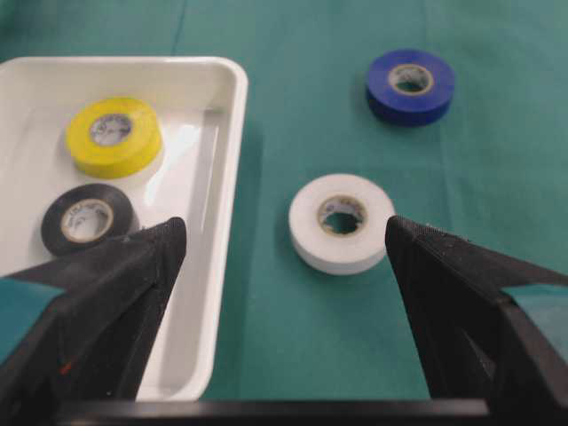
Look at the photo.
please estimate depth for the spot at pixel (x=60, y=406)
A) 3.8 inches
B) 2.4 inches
A

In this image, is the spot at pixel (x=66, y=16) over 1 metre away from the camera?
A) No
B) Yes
A

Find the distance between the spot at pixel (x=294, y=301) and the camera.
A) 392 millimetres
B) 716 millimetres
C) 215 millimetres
A

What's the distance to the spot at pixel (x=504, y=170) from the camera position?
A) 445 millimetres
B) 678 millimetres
A

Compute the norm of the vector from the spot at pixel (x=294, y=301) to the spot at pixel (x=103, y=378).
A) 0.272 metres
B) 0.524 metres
A

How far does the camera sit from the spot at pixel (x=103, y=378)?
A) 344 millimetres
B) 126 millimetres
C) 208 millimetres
B

